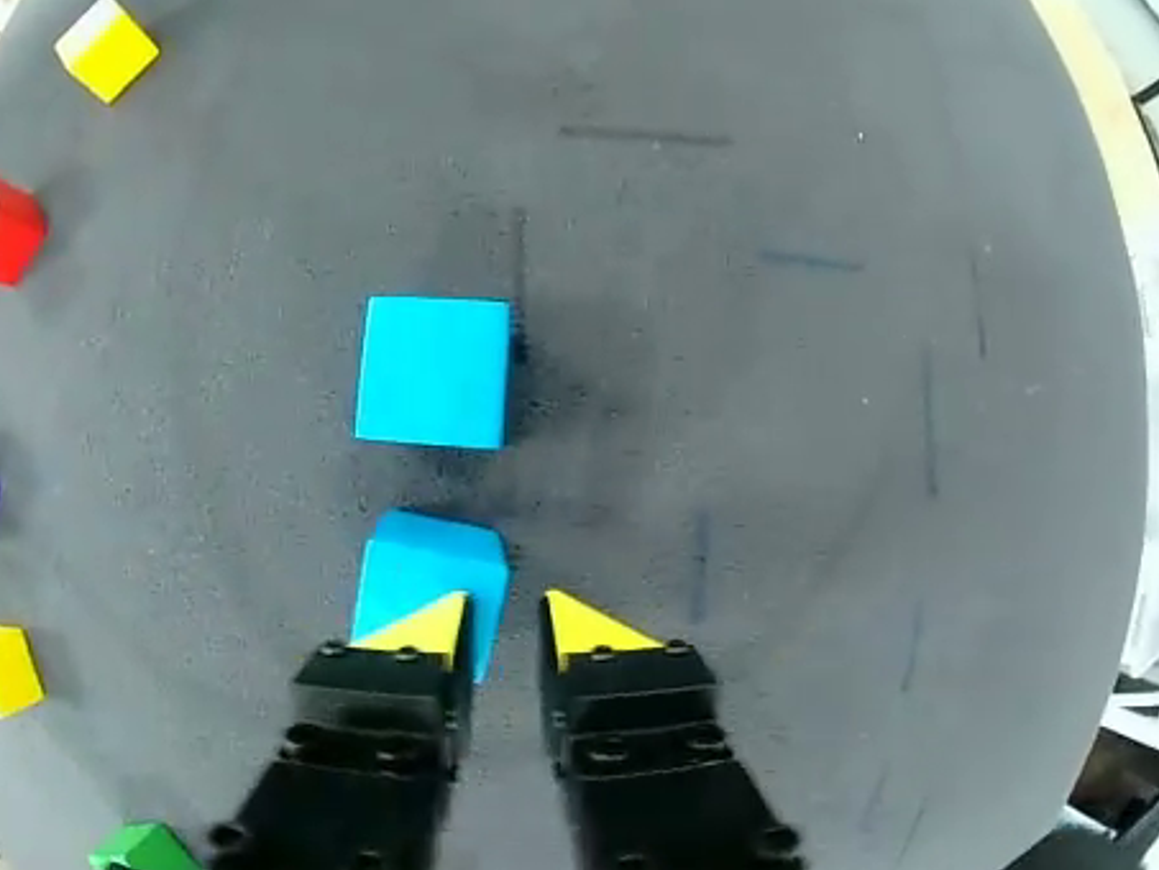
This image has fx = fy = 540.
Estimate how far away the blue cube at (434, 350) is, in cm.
10.9
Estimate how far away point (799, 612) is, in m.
0.133
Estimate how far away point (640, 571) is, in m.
0.133
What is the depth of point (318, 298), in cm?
13.8
